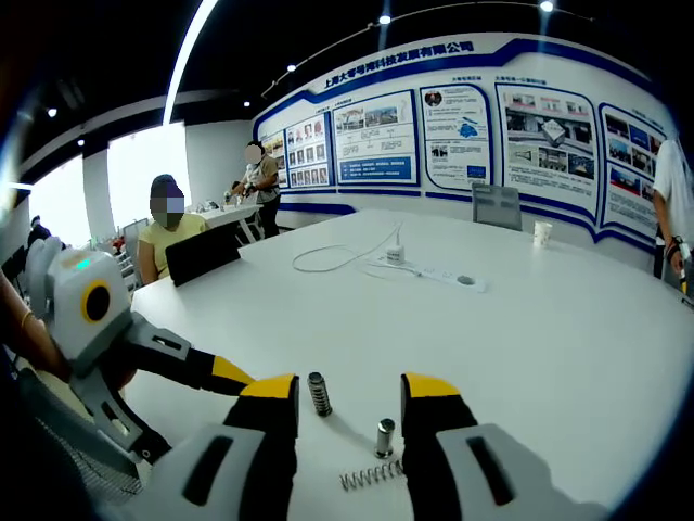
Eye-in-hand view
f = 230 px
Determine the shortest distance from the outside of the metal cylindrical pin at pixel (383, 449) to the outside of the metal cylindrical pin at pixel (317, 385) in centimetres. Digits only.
6.1
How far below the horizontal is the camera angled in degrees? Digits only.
22
